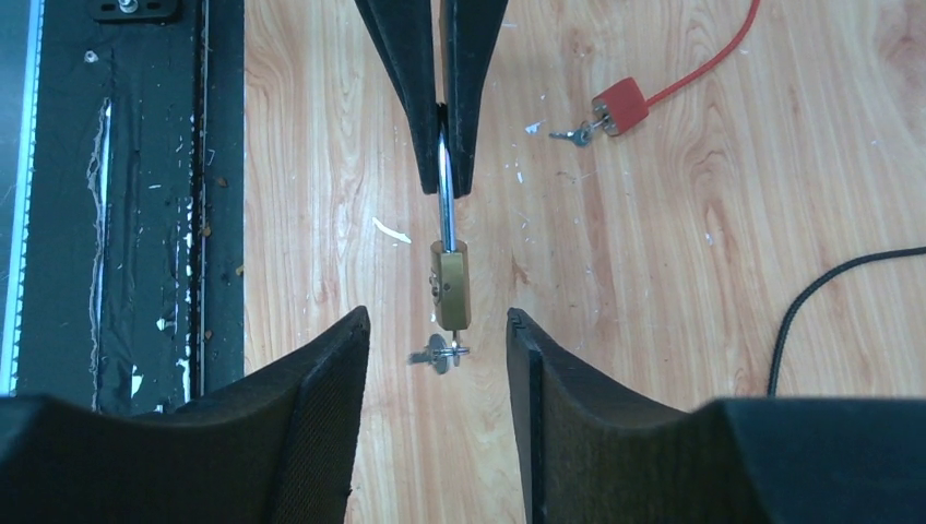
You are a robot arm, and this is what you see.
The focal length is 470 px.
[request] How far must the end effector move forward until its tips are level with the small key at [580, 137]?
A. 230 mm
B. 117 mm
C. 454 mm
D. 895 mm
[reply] A
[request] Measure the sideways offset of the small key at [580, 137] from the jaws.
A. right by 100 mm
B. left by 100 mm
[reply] A
